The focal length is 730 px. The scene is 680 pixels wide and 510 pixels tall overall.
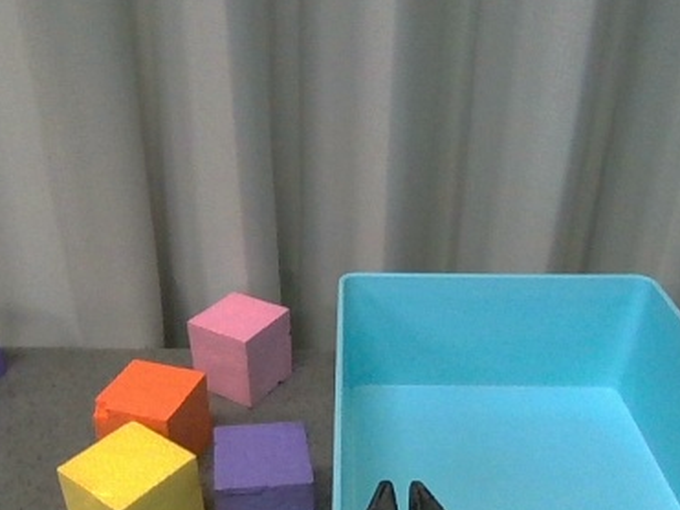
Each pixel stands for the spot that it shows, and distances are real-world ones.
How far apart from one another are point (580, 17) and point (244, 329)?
337mm

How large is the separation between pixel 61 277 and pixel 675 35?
0.540 meters

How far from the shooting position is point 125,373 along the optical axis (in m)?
0.513

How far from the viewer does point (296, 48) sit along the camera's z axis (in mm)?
609

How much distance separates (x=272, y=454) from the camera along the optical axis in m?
0.431

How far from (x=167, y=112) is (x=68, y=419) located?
0.261m

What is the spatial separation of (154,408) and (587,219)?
0.412 meters

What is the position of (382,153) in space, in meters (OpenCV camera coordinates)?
(0.034, -0.081, 0.606)

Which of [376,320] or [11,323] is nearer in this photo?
[376,320]

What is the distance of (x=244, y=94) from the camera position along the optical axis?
57.4 cm

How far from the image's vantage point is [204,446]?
1.710 ft

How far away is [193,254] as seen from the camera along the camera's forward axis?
2.165 feet

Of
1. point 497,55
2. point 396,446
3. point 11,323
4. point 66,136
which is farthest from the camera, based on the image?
point 11,323

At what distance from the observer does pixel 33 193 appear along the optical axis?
23.64 inches

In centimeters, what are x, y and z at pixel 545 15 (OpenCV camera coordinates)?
(15.2, -17.6, 56.6)

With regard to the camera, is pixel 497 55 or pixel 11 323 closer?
pixel 497 55

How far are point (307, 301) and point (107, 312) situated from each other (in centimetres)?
18.4

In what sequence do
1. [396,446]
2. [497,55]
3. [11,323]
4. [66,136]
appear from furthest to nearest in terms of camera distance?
[11,323] → [497,55] → [66,136] → [396,446]

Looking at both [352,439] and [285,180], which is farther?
[285,180]

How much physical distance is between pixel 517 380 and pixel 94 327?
0.376 meters

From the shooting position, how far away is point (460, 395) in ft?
1.942

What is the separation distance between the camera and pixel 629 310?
574mm

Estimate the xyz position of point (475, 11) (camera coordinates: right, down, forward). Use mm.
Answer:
(108, -192, 608)
